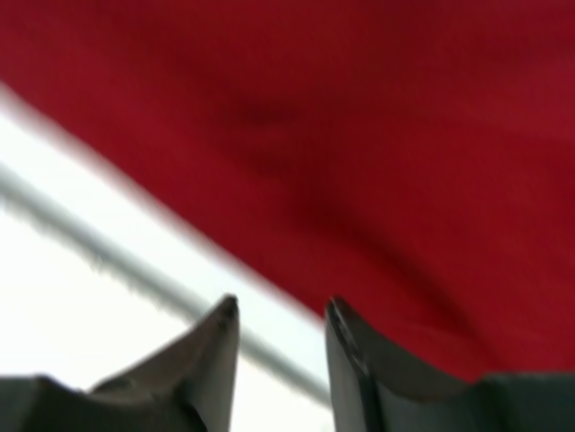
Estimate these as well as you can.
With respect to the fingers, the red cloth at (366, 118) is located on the right.
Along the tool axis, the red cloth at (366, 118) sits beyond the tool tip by 0.112 meters.
